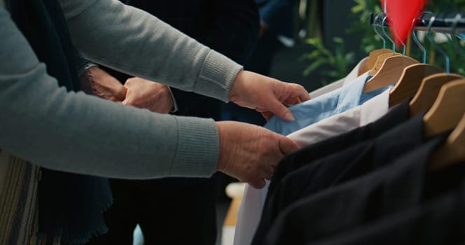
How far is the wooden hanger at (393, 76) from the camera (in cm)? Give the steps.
Edge pixels: (366, 92), (406, 56)
Real size ≈ 10.5 cm
Apparent size = √((406 − 366)² + (92 − 56)²) = 54 px
Focal length ≈ 540 px
Depth = focal length × real size ÷ apparent size = 540 × 10.5 ÷ 54 = 105.0 cm
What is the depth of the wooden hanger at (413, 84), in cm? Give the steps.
Edge pixels: (389, 107), (439, 67)
Real size ≈ 10.8 cm
Apparent size = √((439 − 389)² + (107 − 67)²) = 64 px
Depth = focal length × real size ÷ apparent size = 540 × 10.8 ÷ 64 = 91.1 cm
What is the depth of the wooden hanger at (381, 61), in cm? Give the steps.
Edge pixels: (370, 74), (399, 53)
Real size ≈ 7.5 cm
Apparent size = √((399 − 370)² + (74 − 53)²) = 36 px
Depth = focal length × real size ÷ apparent size = 540 × 7.5 ÷ 36 = 112.5 cm
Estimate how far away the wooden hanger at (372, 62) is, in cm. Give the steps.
Edge pixels: (358, 75), (389, 49)
Real size ≈ 8.9 cm
Apparent size = √((389 − 358)² + (75 − 49)²) = 40 px
Depth = focal length × real size ÷ apparent size = 540 × 8.9 ÷ 40 = 120.2 cm
